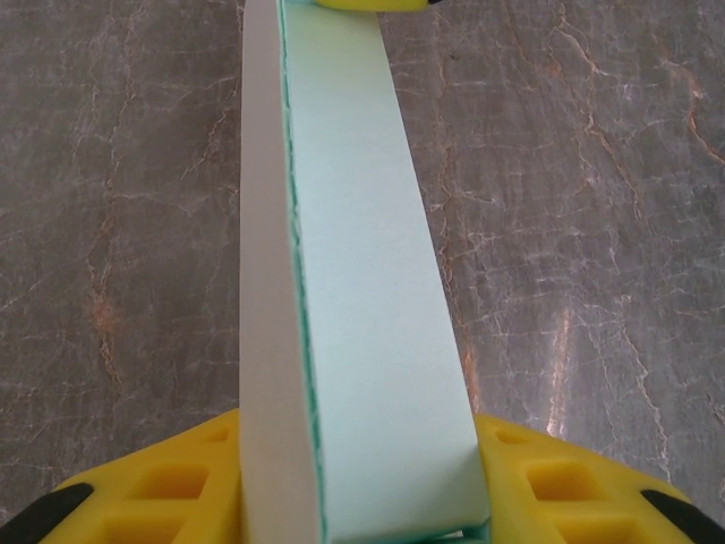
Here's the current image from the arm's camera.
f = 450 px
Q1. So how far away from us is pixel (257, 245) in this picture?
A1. It's roughly 9.3 cm from the lens.

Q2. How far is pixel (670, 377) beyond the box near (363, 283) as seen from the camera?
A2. Depth difference is 12.6 cm.

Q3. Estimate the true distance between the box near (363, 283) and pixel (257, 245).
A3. About 2.4 cm, straight-line.

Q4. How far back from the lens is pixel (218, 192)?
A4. Roughly 22.6 cm from the viewpoint.

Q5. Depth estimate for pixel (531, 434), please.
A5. Depth: 7.8 cm.

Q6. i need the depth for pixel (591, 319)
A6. 21.9 cm.

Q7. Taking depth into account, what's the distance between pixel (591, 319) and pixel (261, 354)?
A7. Looks like 19.2 cm.

